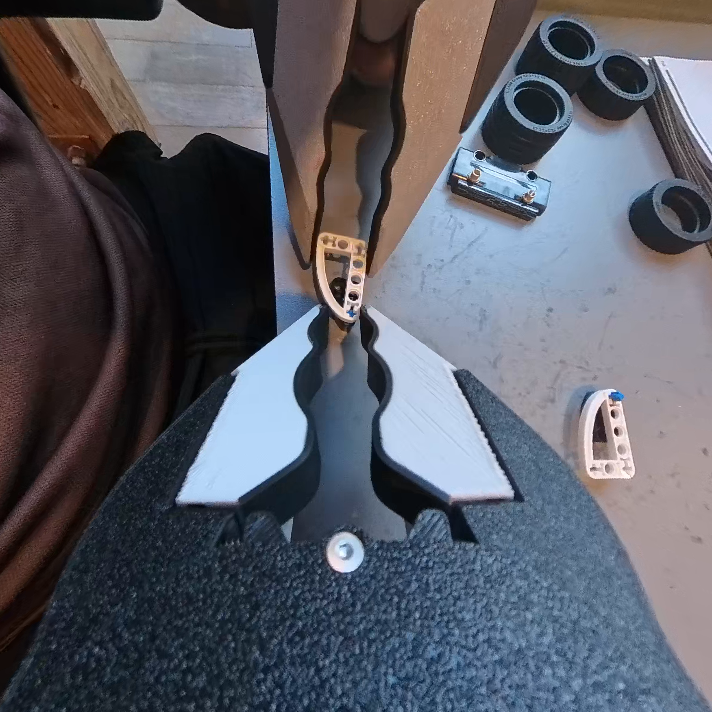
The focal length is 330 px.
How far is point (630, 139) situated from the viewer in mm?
213

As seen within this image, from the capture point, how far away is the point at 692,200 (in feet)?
0.64

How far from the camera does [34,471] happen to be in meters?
0.14

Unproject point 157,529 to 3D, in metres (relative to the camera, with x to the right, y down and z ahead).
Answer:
(-0.035, 0.031, 0.059)

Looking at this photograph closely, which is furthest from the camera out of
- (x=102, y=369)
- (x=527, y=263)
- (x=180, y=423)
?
(x=527, y=263)

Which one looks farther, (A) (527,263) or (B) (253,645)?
(A) (527,263)

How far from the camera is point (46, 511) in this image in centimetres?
13.8

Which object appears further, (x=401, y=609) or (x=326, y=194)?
(x=326, y=194)

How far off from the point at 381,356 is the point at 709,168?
0.25m

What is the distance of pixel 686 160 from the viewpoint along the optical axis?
205 millimetres

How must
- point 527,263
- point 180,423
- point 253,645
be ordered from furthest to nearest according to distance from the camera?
1. point 527,263
2. point 180,423
3. point 253,645

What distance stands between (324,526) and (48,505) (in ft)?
0.38

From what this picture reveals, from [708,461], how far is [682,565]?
53 mm

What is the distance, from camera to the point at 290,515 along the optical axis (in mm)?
74

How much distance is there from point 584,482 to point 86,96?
3.031 ft

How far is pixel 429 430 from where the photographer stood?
0.08m

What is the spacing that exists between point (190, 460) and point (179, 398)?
0.18 metres

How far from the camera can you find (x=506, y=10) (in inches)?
4.04

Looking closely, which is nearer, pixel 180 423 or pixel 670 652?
pixel 670 652

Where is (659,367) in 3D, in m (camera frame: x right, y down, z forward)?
(0.163, 0.006, 0.180)

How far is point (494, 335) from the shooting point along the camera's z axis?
171 millimetres

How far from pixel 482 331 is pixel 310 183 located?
10.9 cm

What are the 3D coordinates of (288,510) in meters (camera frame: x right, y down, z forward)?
(-0.015, 0.033, 0.072)
